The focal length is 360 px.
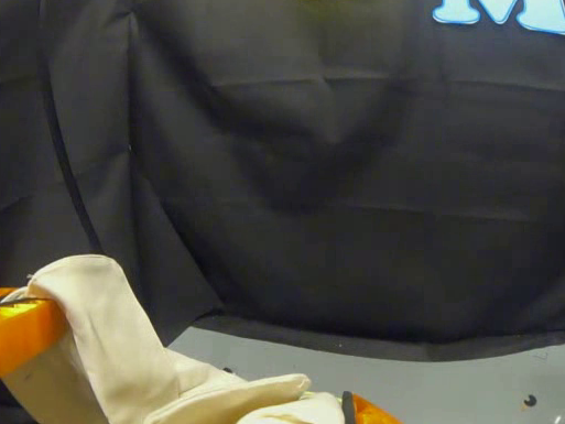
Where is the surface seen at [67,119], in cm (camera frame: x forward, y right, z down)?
(78.1, -57.7, -29.0)

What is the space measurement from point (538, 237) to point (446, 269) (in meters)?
0.248

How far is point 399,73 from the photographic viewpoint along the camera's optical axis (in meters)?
0.659

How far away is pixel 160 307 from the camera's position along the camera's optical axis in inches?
43.78

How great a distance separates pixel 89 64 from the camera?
2.571ft

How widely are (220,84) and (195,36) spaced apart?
0.177 m

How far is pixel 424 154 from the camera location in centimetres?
69.4

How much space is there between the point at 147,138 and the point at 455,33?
2.724ft

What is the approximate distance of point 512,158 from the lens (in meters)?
0.626

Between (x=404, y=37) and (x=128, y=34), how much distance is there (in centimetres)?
75.0

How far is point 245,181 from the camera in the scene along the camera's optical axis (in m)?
0.881

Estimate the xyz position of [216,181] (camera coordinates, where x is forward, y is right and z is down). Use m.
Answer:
(0.904, -0.173, -0.093)

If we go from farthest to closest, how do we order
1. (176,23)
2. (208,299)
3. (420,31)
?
(208,299), (176,23), (420,31)

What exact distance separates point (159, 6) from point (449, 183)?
0.923 meters

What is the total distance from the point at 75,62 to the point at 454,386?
4.716 ft

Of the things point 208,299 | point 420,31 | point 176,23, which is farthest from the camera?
point 208,299

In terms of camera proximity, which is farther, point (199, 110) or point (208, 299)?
point (208, 299)

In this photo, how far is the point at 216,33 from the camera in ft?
2.532

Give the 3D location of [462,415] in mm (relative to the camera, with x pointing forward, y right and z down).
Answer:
(675, 448, 594)

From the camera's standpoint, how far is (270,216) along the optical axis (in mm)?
893

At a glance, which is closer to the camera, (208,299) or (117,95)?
(117,95)

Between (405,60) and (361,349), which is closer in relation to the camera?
(405,60)

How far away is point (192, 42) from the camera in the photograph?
797mm
